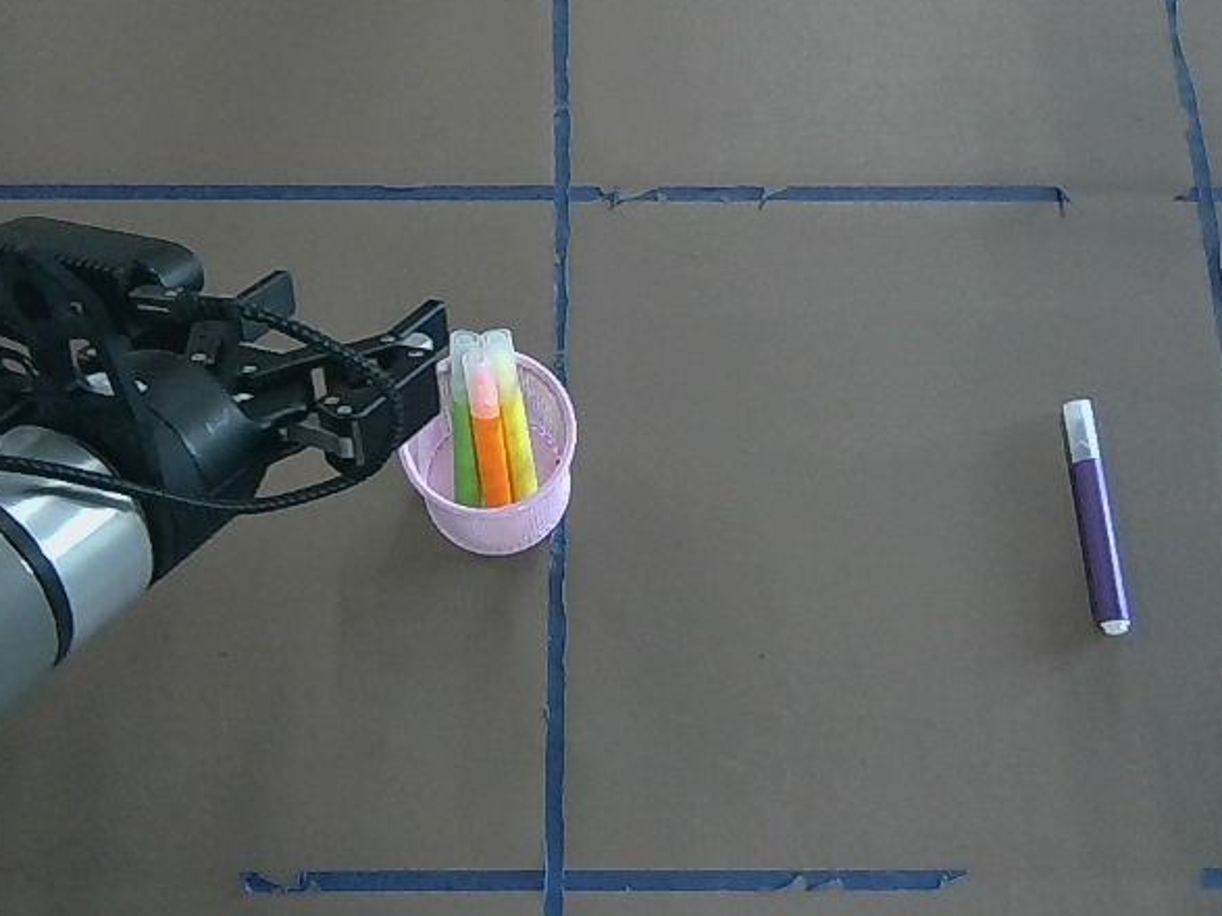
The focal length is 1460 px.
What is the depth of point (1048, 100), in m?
0.93
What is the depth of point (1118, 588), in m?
0.81
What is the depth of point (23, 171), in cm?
89.8
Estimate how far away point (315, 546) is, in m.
0.82
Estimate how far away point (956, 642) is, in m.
0.80
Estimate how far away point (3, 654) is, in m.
0.45
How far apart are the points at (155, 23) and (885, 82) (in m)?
0.47
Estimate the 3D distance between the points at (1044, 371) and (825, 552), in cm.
17.4
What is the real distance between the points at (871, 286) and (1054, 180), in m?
0.14
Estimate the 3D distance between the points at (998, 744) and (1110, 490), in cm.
15.9
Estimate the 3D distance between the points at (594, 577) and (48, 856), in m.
0.32
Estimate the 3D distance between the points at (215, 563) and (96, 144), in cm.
28.1
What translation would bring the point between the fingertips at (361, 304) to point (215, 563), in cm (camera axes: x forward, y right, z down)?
15.8, -10.7, 13.8
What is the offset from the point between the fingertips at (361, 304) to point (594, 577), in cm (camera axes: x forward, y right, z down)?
15.6, 10.6, 14.6
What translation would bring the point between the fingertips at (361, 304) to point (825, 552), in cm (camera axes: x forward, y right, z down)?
16.1, 23.6, 13.3
